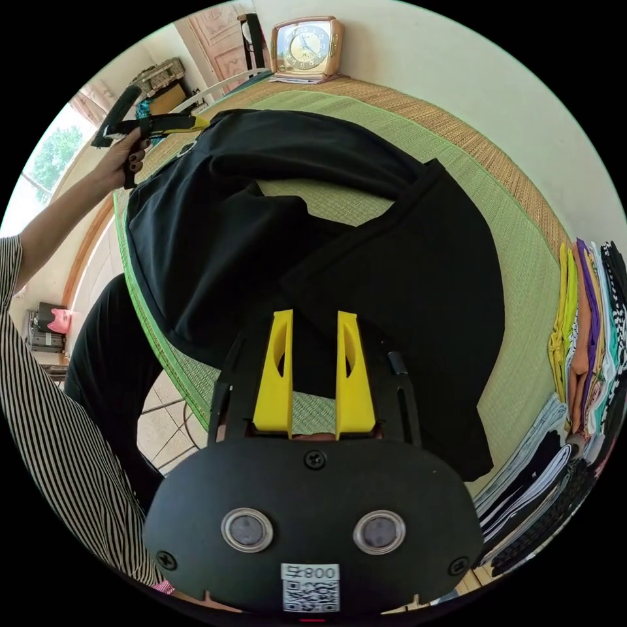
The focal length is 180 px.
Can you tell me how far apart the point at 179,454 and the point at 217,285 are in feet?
3.854

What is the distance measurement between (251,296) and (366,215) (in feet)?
0.586

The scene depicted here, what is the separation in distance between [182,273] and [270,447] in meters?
0.244

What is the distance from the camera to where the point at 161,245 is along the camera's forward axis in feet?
0.665

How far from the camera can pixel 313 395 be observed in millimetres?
189

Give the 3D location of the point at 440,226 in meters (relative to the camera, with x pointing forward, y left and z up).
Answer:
(0.193, -0.165, 0.124)

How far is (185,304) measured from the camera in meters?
0.197

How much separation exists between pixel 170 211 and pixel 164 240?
0.181ft

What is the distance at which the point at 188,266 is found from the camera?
20.0cm

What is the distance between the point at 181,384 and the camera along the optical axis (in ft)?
0.655

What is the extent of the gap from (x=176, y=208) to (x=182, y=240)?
69 millimetres

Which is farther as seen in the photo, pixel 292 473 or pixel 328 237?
pixel 328 237

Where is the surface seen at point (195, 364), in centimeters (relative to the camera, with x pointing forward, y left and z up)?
(20.0, 15.5, -5.7)

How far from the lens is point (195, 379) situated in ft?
0.648

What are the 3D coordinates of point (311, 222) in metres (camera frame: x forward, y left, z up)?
(0.208, 0.007, 0.120)

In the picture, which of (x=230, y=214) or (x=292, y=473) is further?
(x=230, y=214)

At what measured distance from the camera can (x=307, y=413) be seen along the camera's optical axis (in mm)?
187

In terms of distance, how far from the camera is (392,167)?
8.15 inches

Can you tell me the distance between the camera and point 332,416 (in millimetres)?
184

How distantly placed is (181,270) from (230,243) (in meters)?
0.082
